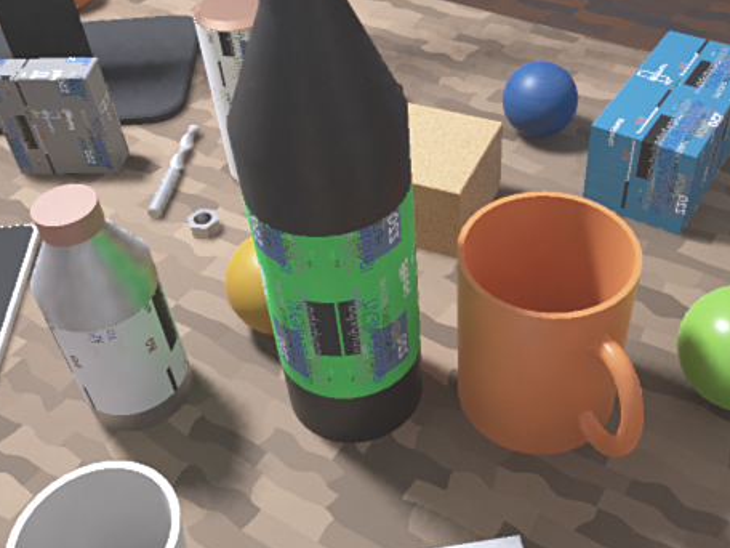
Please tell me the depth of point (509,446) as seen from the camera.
44.0cm
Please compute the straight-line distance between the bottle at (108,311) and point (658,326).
31.0cm
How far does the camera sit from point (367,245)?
35.6cm
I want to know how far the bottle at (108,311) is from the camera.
40.7cm
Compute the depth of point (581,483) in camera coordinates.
42.4cm
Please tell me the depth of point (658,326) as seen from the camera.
49.2cm
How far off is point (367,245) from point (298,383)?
10.8cm
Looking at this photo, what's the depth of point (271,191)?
33.7cm
